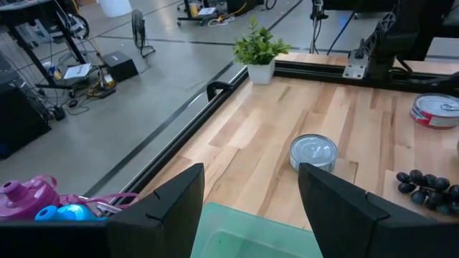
How much space is there between your fingertips and the silver tin can located at (313, 147)?
(1) 35.6 centimeters
(2) 66.6 centimeters
(1) 35.6 centimeters
